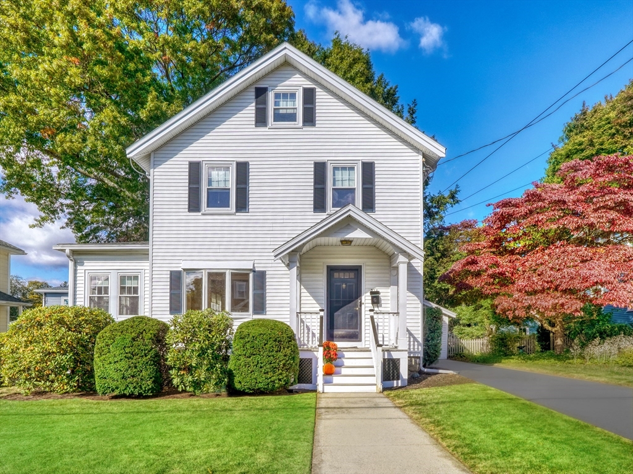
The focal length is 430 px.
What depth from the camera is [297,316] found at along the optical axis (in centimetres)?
1114

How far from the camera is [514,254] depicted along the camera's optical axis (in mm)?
15594

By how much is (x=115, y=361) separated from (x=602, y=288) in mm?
16242

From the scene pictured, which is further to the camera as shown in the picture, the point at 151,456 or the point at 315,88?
the point at 315,88

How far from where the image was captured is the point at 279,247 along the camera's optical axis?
1096 centimetres

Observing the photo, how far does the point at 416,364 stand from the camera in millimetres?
12227

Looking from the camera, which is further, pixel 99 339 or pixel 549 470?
pixel 99 339

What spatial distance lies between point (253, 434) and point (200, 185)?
7.92 m

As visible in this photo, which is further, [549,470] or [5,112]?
[5,112]

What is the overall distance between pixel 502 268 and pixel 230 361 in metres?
9.90

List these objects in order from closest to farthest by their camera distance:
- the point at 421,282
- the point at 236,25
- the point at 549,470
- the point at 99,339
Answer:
the point at 549,470, the point at 99,339, the point at 421,282, the point at 236,25

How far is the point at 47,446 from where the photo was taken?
6.18m

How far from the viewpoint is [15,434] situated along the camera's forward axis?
22.6 feet

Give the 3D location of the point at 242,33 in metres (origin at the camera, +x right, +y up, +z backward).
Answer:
(-3.71, 10.13, -21.59)

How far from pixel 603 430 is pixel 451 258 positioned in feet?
54.0

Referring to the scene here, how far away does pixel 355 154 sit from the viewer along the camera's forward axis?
12703 mm

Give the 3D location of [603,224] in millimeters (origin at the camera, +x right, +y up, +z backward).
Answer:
(9238, 419, -13977)

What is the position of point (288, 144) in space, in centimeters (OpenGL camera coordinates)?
(-81, 273, -1277)

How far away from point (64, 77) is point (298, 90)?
10.6 meters

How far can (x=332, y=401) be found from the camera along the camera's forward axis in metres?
9.13

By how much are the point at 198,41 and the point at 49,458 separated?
19.2m

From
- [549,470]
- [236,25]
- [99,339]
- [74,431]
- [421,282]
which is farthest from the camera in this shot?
[236,25]

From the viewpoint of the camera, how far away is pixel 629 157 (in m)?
14.7
